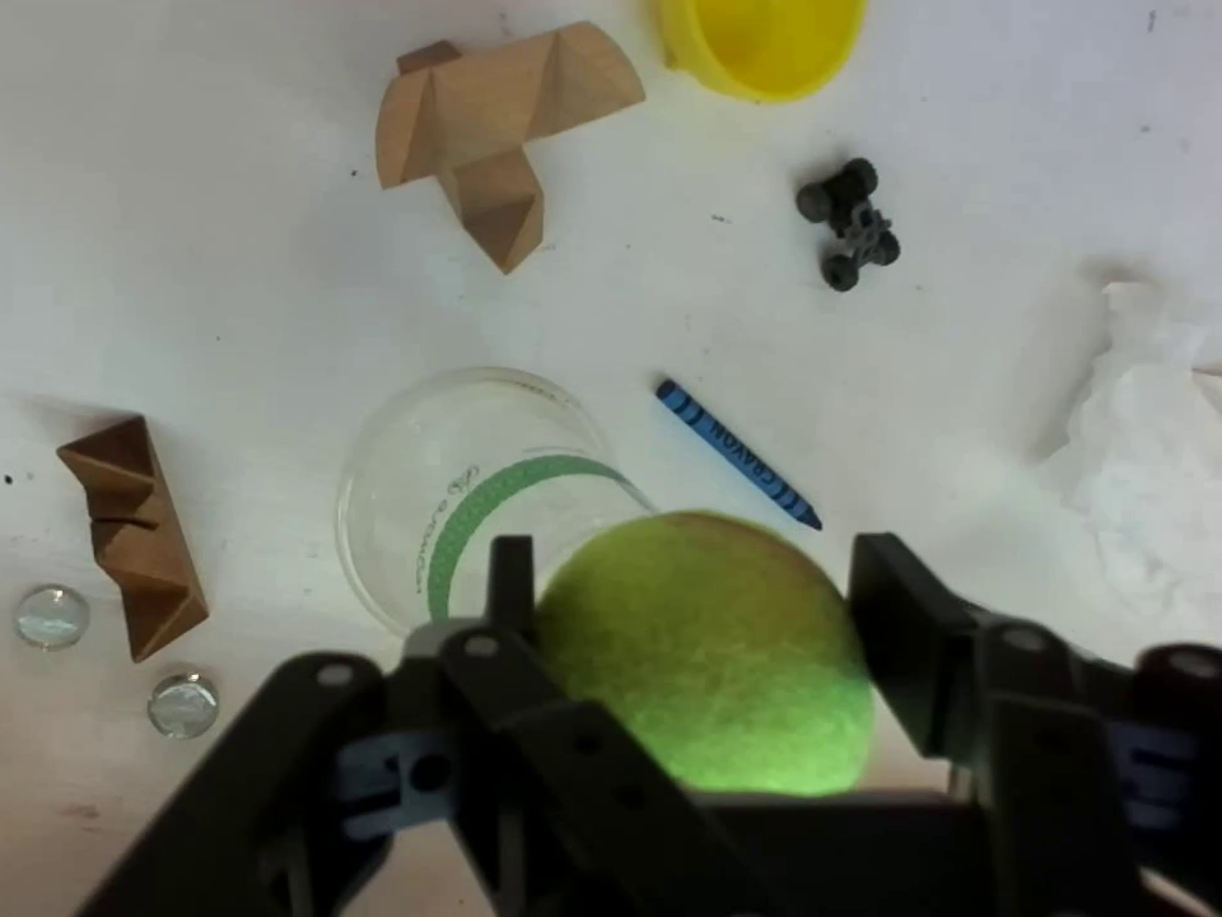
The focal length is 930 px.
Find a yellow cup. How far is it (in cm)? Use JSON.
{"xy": [761, 49], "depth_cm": 28.7}
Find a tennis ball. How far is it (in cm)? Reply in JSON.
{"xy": [694, 619], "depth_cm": 14.3}
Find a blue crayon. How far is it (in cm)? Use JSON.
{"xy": [671, 392], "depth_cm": 30.8}
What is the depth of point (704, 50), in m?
0.257
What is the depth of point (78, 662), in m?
0.272
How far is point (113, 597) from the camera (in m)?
0.270
